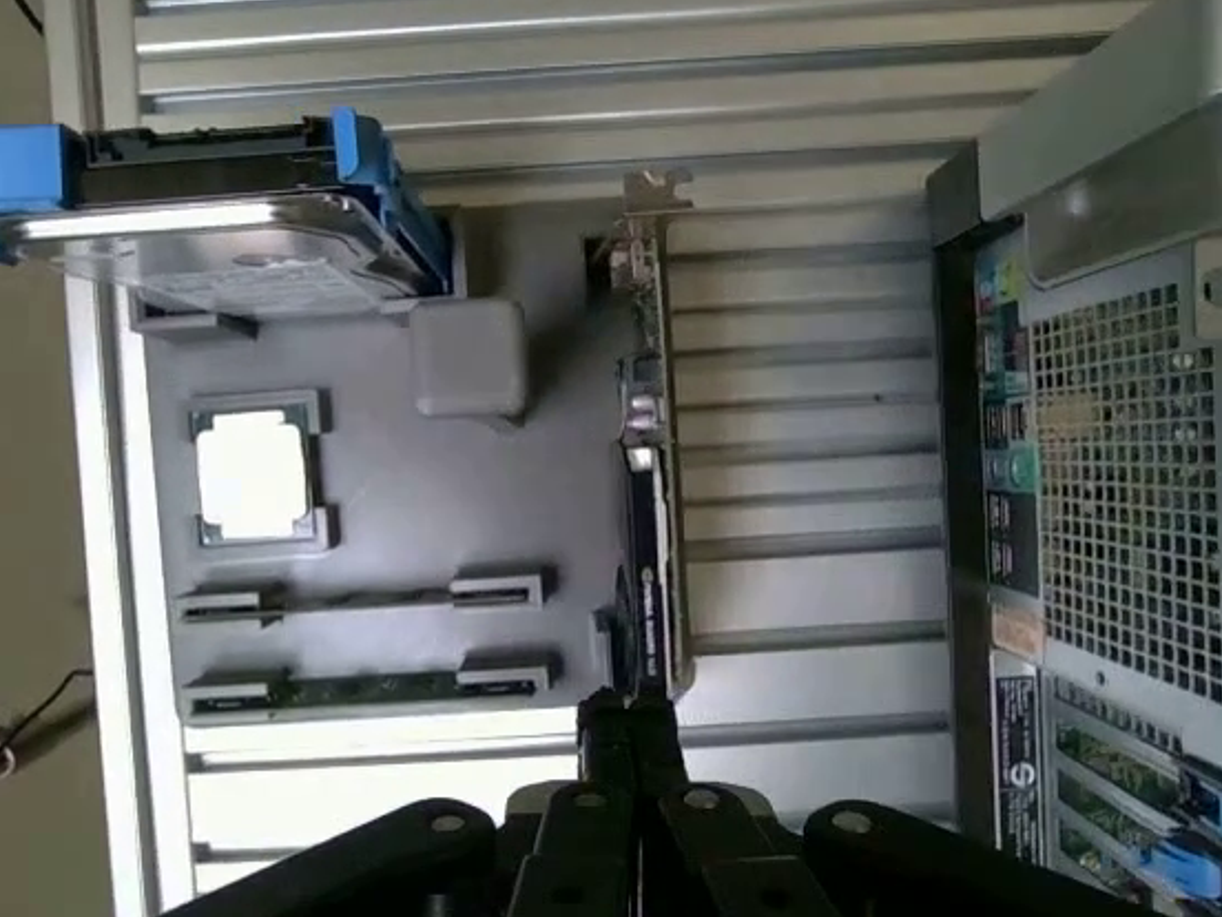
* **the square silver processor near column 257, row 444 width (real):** 1.8 inches
